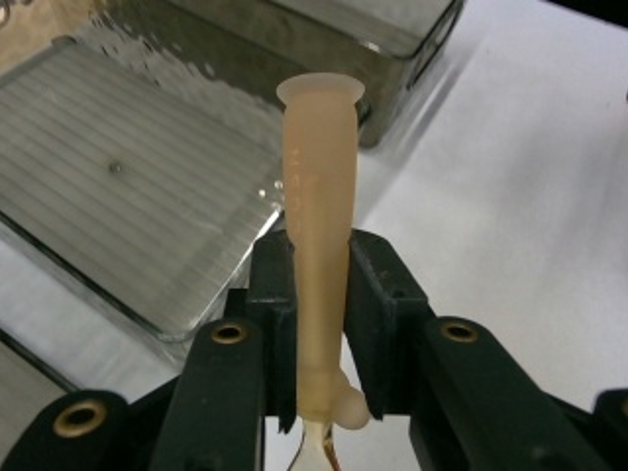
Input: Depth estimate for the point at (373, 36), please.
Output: 37.0cm
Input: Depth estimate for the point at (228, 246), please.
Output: 24.9cm
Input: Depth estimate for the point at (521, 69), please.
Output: 37.8cm
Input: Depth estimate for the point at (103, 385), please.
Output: 20.1cm
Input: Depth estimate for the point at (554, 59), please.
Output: 39.1cm
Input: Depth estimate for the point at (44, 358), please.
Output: 20.3cm
